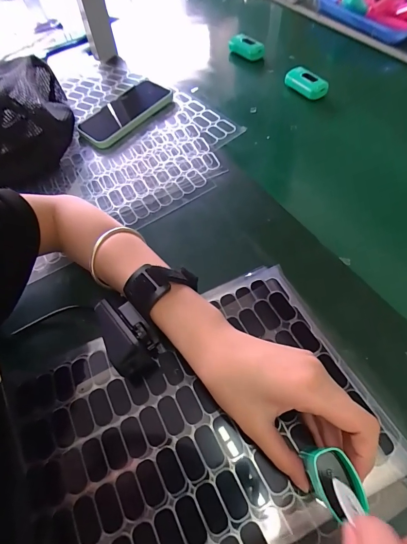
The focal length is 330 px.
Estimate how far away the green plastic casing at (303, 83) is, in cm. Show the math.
Opposite edges: (287, 72), (325, 95)
True size across the line of sight ≈ 7.1 cm
Size in the image = √((325 − 287)² + (95 − 72)²) = 44 px
Distance = focal length × true size / size in the image = 330 × 7.1 / 44 = 53.2 cm
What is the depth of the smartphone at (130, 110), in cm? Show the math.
Opposite edges: (87, 141), (163, 87)
True size across the line of sight ≈ 14.5 cm
Size in the image = √((163 − 87)² + (141 − 87)²) = 93 px
Distance = focal length × true size / size in the image = 330 × 14.5 / 93 = 51.5 cm
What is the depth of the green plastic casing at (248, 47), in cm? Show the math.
Opposite edges: (229, 40), (264, 55)
True size across the line of sight ≈ 7.1 cm
Size in the image = √((264 − 229)² + (55 − 40)²) = 38 px
Distance = focal length × true size / size in the image = 330 × 7.1 / 38 = 61.7 cm
